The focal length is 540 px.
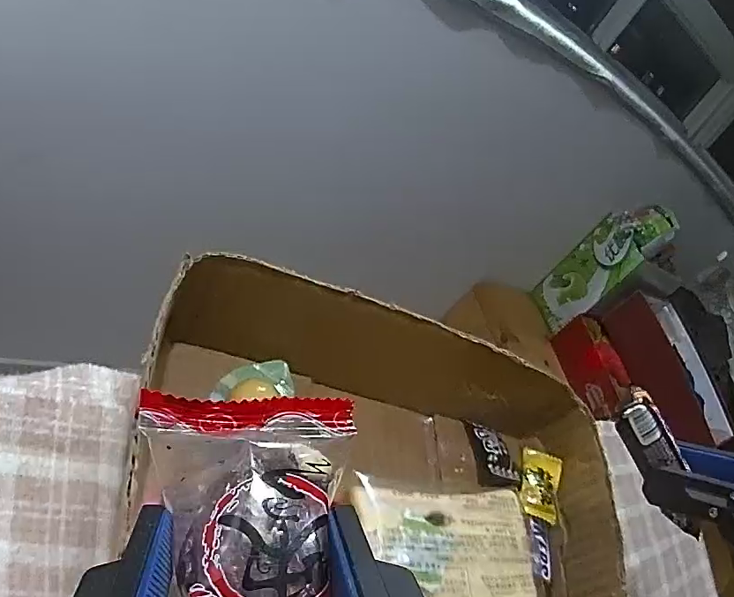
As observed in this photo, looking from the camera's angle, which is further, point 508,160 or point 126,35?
point 508,160

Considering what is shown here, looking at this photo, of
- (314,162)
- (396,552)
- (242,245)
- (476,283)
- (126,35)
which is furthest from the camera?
(476,283)

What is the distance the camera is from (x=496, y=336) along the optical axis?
91.4cm

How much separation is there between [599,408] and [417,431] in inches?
26.53

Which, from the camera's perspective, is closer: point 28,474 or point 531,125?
point 28,474

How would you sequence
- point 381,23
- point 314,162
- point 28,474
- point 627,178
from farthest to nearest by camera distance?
point 627,178, point 314,162, point 381,23, point 28,474

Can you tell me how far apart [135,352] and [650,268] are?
3.046ft

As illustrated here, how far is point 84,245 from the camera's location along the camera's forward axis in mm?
659

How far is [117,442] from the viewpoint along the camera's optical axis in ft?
0.691

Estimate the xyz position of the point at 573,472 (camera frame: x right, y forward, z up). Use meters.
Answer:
(0.132, 0.307, -0.100)

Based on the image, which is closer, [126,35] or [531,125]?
[126,35]

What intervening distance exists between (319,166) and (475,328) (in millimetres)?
432

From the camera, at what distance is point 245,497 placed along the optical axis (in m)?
0.112

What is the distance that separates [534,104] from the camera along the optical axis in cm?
68.4

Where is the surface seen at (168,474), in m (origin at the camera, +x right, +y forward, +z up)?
(-0.045, 0.114, -0.040)

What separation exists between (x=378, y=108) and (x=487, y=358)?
1.405 feet

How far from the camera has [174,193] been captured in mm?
646

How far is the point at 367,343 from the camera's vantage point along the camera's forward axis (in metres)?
0.276

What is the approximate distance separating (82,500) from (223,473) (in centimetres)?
11.4

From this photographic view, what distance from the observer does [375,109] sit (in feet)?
2.078

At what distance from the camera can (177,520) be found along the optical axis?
0.108 meters

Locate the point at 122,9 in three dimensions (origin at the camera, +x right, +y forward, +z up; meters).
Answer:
(-0.220, 0.444, 0.297)

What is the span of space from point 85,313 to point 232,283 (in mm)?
644
